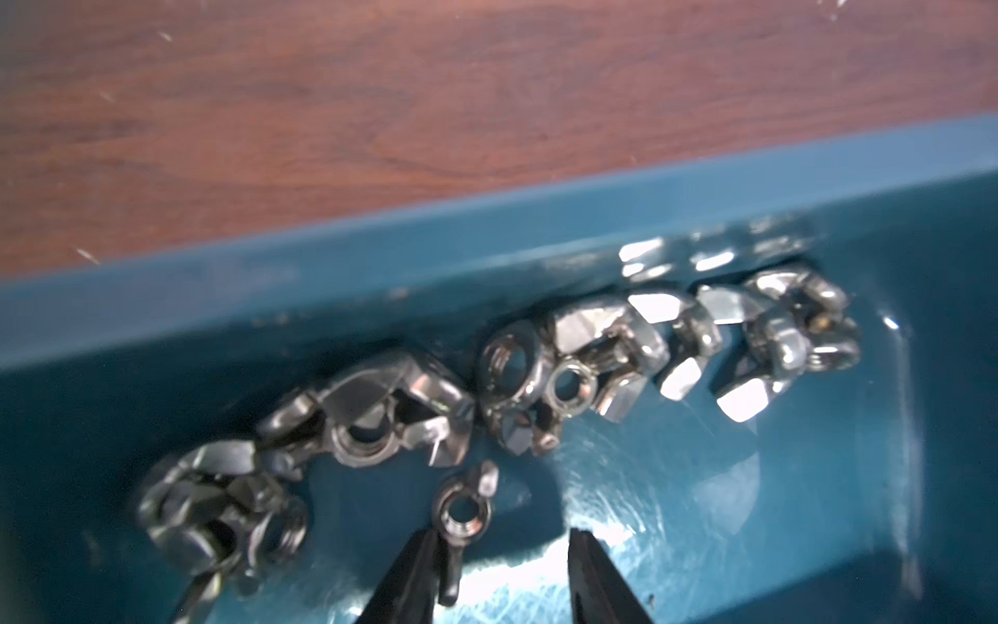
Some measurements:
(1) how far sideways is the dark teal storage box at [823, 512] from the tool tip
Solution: right: 4.2 inches
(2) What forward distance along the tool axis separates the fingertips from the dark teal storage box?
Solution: roughly 0.7 inches
